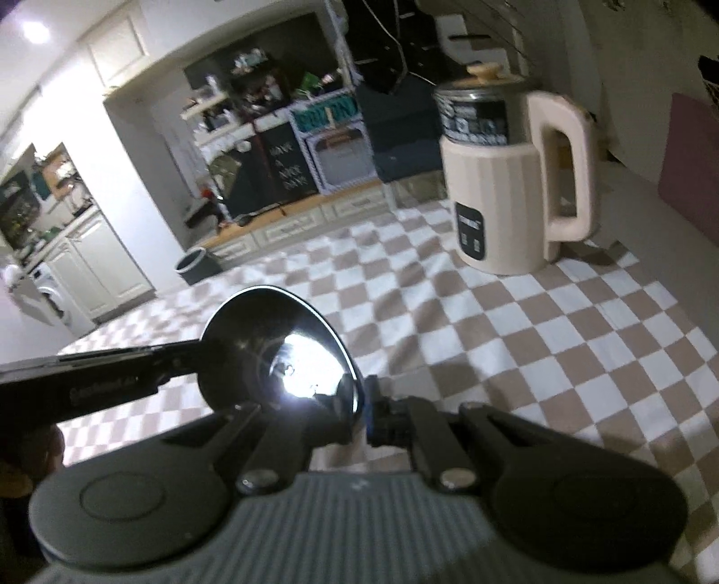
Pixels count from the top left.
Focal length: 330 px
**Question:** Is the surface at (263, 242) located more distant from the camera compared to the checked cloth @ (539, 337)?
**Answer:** yes

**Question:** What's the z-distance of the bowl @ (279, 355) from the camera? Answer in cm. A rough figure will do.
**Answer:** 19cm

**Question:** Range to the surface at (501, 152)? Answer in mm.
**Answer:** 293mm

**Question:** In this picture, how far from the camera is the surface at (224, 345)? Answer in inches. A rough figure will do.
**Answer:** 8in

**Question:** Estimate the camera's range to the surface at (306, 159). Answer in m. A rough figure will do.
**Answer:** 1.84m

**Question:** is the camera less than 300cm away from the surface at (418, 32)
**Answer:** yes

